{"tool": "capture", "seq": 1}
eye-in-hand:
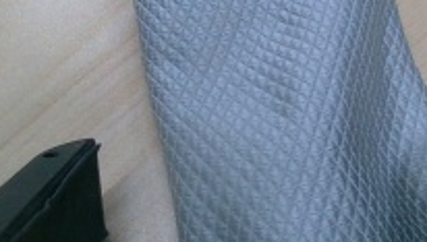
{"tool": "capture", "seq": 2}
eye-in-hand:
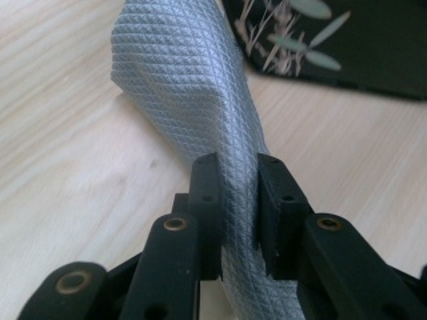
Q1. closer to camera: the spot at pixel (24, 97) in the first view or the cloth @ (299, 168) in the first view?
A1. The cloth @ (299, 168) in the first view.

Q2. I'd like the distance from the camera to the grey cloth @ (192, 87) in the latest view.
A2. 3.4 inches.

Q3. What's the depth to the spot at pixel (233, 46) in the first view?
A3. 4.7 inches.

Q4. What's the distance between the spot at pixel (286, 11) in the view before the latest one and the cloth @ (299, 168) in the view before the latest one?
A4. 1.9 inches.

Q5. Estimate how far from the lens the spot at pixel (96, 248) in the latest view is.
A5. 4.5 inches.

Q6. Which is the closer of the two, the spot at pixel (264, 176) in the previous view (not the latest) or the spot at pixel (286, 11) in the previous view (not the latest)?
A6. The spot at pixel (264, 176) in the previous view (not the latest).

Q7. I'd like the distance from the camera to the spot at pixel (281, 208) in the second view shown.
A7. 2.8 inches.

